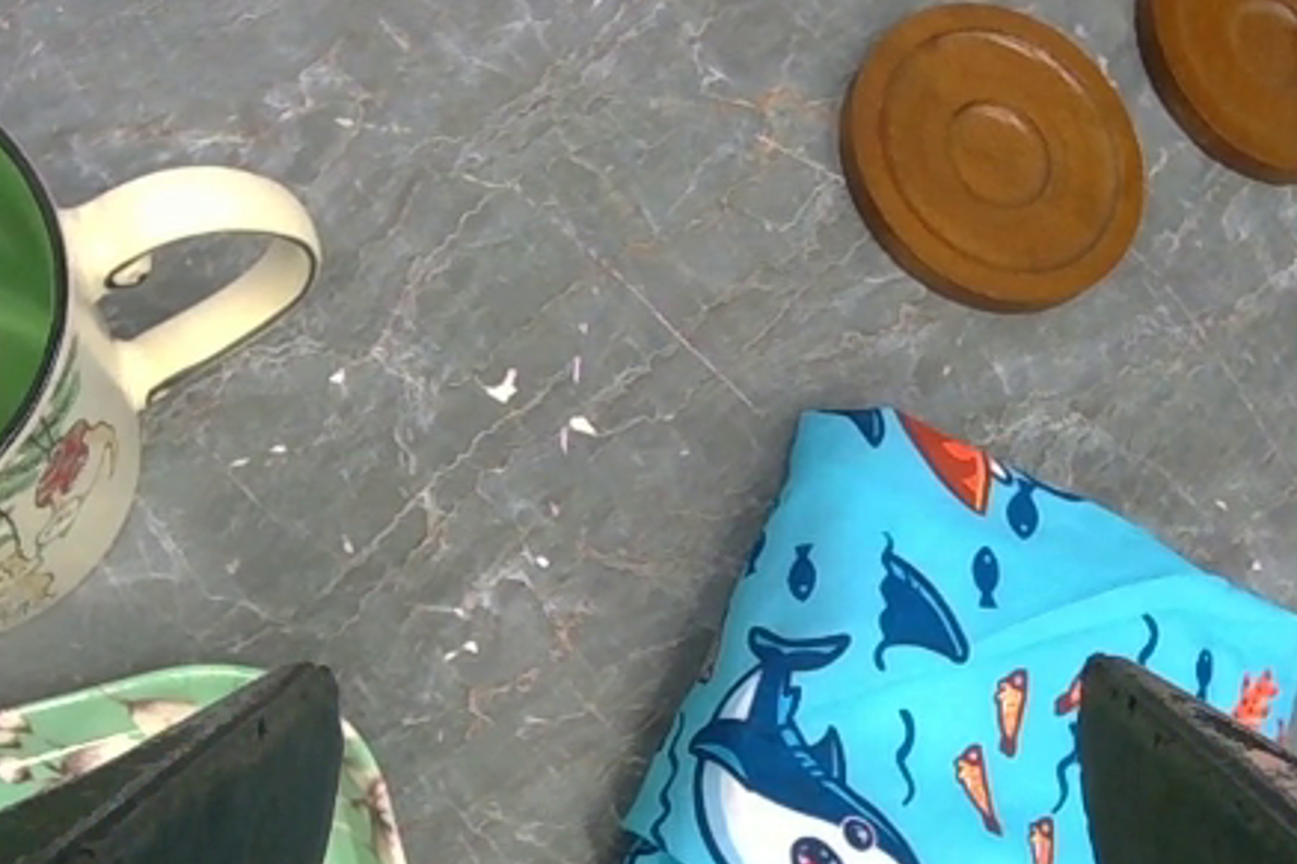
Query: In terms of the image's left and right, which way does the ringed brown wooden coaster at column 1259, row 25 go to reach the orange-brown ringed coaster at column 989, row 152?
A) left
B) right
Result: A
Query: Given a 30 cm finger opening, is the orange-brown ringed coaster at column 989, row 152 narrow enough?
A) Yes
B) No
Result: A
